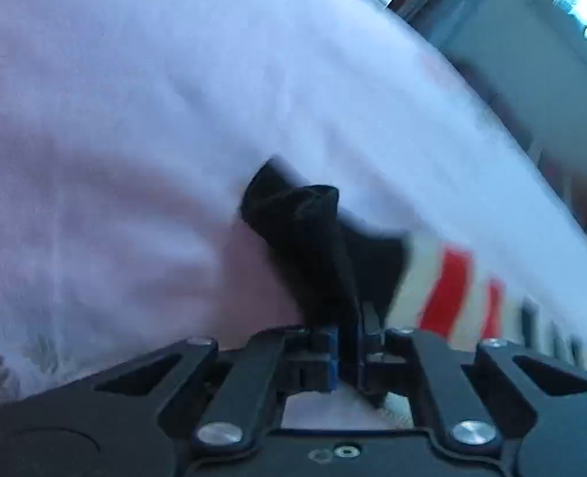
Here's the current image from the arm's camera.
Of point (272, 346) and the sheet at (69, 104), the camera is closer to point (272, 346).
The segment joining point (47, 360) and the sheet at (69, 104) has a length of 8.4 centimeters.
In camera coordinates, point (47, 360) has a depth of 9.7 centimeters.
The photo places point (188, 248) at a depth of 13.6 centimeters.
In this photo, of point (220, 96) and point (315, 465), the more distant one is point (220, 96).
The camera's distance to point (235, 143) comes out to 17.2 centimeters.
